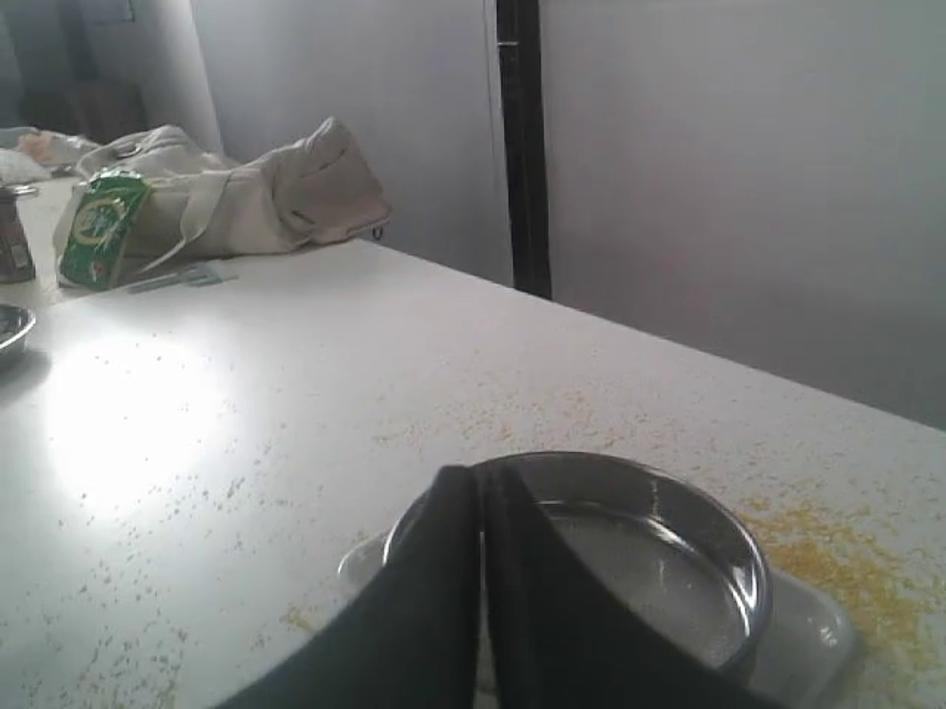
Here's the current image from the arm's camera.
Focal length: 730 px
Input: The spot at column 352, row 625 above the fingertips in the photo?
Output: No.
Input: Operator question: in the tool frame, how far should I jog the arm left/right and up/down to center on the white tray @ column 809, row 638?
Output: 175 millimeters right; 210 millimeters down.
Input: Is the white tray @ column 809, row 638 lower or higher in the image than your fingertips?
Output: Lower.
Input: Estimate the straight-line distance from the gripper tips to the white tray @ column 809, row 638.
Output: 335 millimeters.
